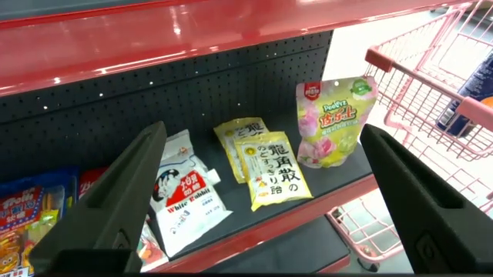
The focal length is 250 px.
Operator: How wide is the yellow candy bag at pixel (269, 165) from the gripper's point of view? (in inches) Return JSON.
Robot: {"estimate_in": 5}
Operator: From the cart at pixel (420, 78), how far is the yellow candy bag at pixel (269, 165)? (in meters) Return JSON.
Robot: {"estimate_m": 0.34}
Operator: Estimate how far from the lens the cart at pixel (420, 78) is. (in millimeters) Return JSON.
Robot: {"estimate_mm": 491}
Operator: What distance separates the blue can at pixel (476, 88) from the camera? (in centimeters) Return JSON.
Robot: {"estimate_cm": 49}
